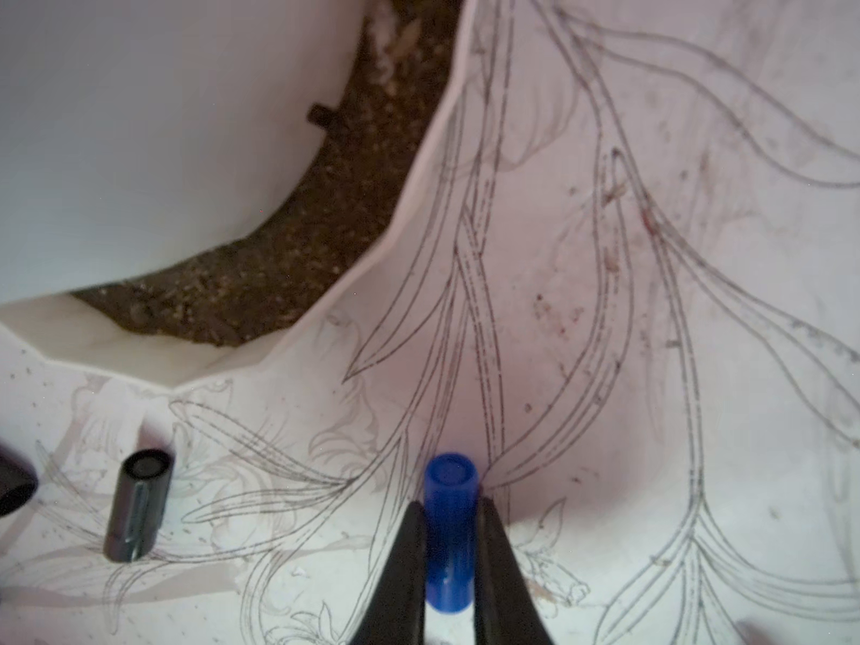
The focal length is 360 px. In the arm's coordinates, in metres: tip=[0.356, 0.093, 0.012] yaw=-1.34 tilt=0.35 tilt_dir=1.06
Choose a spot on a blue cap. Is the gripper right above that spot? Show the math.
Blue cap: at (448, 536)
Spot straight below the gripper: (443, 521)
Offset right in the picture ≈ 0.002 m
Offset up in the picture ≈ 0.001 m
Picture right, in the arm's axes = (cos(yaw), sin(yaw)) = (cos(-1.34), sin(-1.34)) = (0.229, -0.973)
Picture up, in the arm's axes = (-sin(yaw), cos(yaw)) = (0.973, 0.229)
Move = offset right × picture right + offset up × picture up = 0.002 × (0.229, -0.973) + 0.001 × (0.973, 0.229) = (0.001, -0.002) m
Goal = tip + move = (0.356, 0.093) + (0.001, -0.002) = (0.357, 0.091) m
Distance to move = √(0.001² + (-0.002)²) = 0.002 m
Lined up (within 0.02 m)? 0.002 < 0.02, so yes
